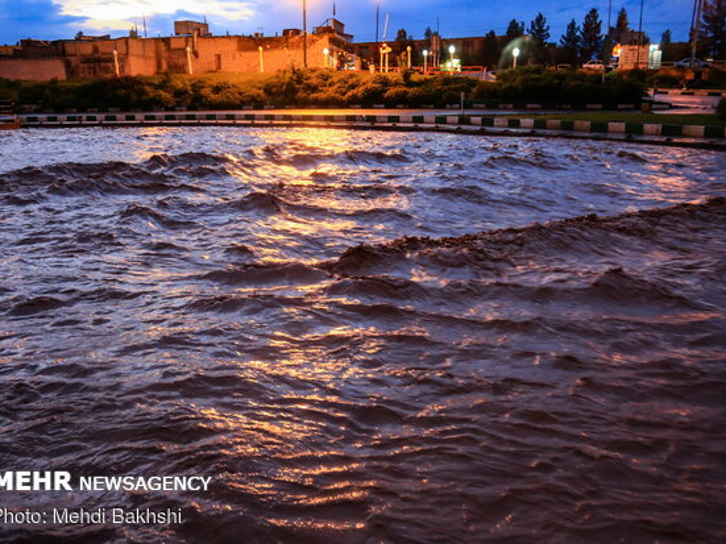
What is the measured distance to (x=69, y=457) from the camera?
2.56 m

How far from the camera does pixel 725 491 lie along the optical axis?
227 cm

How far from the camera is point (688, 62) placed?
49574 mm

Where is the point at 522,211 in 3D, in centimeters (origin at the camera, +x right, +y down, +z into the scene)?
(201, -77, 799)

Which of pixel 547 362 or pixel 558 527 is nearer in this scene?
pixel 558 527

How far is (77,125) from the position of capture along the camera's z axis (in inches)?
991

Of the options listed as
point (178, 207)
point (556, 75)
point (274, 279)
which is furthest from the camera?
point (556, 75)

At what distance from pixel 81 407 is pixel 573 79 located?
28.3 m

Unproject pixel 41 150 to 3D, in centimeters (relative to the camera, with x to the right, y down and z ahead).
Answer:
(-788, -297, 1572)

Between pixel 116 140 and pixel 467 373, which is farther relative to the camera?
pixel 116 140

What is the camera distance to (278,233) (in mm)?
6835

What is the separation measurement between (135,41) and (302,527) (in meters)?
59.2

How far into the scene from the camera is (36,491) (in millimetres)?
2355

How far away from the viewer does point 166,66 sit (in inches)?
2193

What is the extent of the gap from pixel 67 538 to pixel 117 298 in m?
2.72

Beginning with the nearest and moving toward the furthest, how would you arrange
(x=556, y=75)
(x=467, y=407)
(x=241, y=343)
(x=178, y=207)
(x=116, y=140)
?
1. (x=467, y=407)
2. (x=241, y=343)
3. (x=178, y=207)
4. (x=116, y=140)
5. (x=556, y=75)

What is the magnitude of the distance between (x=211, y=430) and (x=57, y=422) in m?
0.70

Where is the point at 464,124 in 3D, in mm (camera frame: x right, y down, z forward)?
(3414, -4963, 21324)

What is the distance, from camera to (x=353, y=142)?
16959 mm

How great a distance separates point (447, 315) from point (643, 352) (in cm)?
122

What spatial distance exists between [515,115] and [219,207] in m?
17.7

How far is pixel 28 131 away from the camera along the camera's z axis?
22.8 m

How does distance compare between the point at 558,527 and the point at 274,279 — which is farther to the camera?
the point at 274,279
